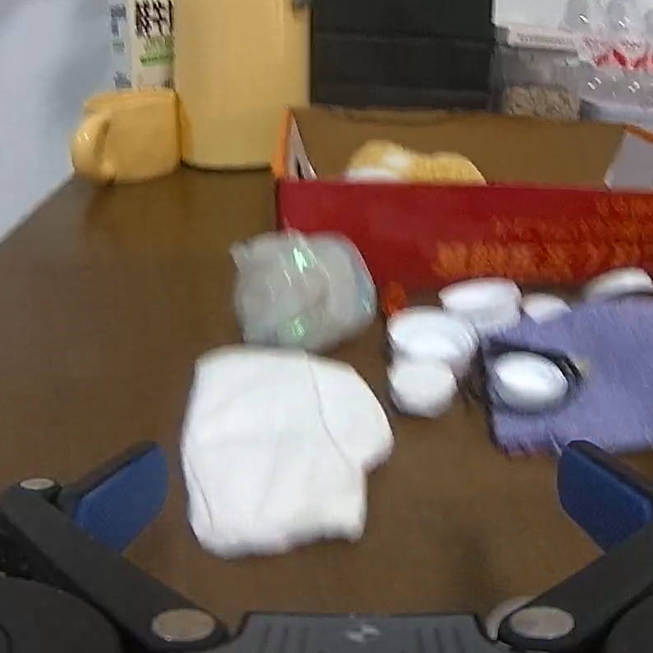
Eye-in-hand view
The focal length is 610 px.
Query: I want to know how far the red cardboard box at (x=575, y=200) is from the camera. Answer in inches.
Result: approx. 13.0 inches
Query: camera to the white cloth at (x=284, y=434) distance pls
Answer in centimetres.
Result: approx. 22.8 centimetres
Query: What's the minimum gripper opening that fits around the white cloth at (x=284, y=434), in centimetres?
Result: approx. 8.0 centimetres
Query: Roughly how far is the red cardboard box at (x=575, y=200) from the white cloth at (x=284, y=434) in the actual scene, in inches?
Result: approx. 8.2 inches
